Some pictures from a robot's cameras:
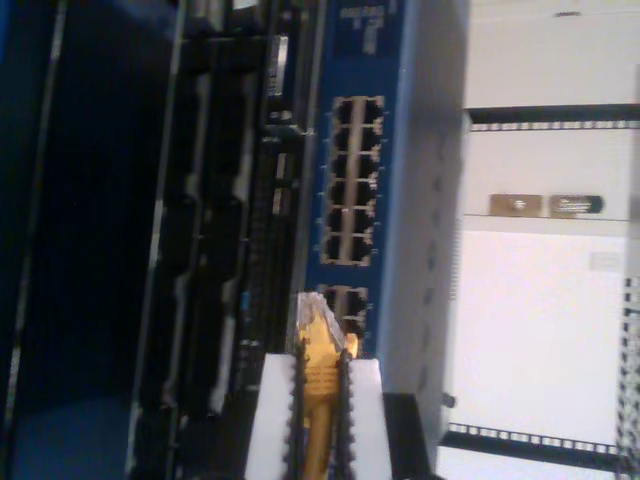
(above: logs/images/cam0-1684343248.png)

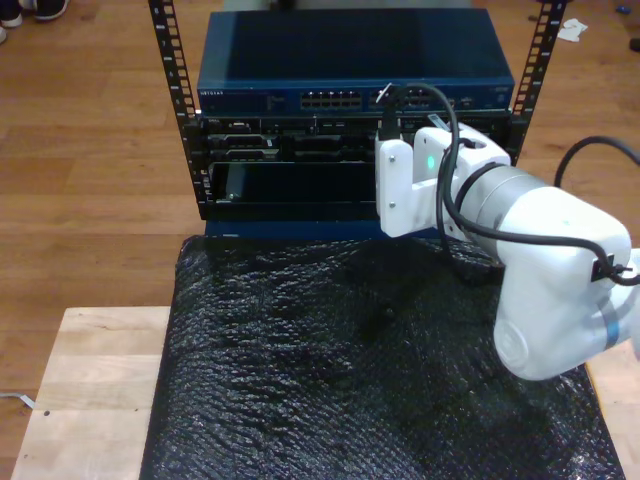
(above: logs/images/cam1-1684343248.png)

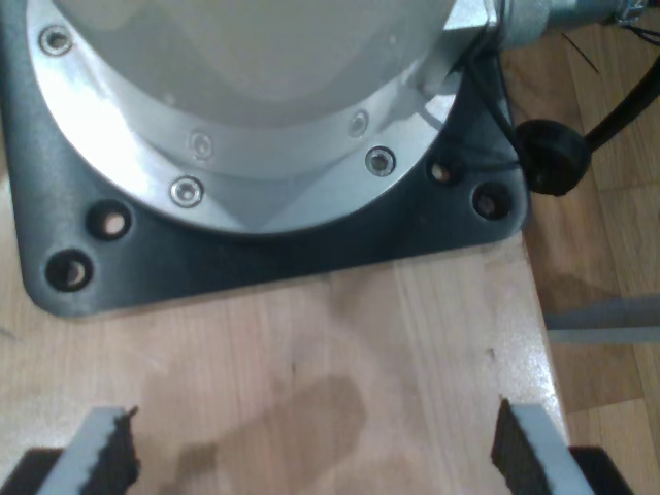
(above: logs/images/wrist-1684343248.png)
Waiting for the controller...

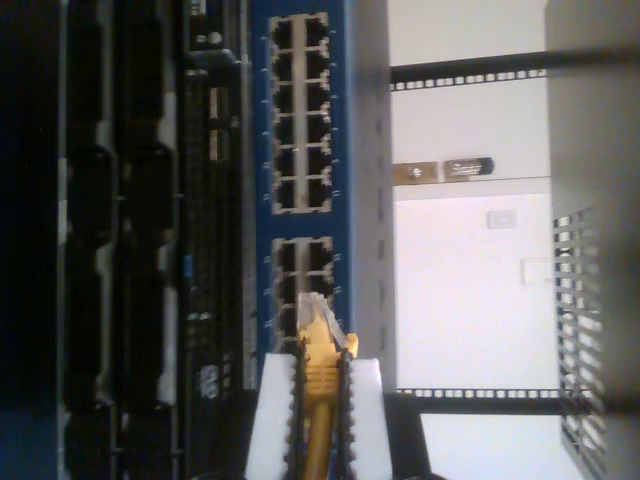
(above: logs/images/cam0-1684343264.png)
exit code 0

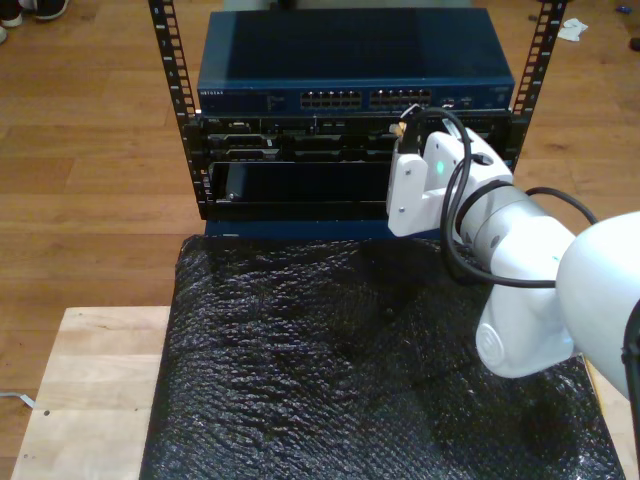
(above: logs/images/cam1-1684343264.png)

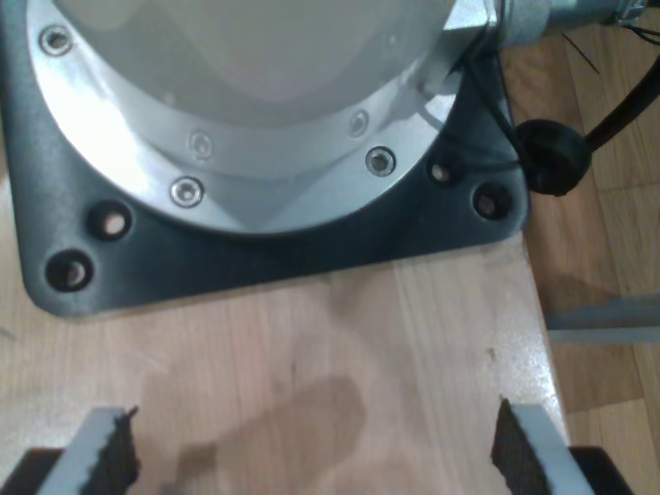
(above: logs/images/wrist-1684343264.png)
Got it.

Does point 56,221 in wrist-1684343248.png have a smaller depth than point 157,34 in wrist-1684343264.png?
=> No
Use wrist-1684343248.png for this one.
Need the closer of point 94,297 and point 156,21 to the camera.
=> Point 156,21
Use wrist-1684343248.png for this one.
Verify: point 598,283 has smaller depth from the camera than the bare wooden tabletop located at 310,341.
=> No
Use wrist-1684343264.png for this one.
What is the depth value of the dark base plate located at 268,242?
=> About 167 mm
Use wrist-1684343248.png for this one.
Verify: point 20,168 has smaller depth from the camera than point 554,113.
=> Yes
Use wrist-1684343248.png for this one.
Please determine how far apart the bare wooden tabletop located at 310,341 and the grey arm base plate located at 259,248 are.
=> About 36 mm
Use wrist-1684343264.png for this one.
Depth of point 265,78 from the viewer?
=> About 85 mm
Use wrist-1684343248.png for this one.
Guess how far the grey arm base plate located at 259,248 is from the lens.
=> About 167 mm
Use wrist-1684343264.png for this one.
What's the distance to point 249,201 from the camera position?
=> About 152 mm
